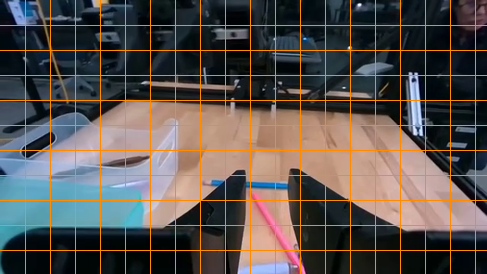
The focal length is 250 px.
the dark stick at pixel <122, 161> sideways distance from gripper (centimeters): 21 left
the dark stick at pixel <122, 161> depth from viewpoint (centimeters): 41
